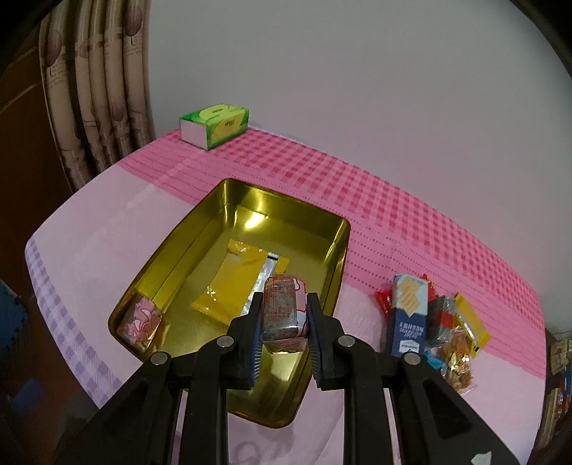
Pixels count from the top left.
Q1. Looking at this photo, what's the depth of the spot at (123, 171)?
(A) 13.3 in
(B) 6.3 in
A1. (A)

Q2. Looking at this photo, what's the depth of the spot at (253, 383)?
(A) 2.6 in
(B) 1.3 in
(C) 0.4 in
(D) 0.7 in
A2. (A)

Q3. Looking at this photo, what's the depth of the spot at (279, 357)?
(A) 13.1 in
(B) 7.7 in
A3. (B)

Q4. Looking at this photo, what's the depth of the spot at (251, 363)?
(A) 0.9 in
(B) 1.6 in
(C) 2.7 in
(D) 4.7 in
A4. (C)

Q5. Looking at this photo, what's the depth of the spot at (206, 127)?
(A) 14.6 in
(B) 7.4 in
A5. (A)

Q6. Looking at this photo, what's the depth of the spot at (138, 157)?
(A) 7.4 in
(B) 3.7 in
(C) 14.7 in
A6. (C)

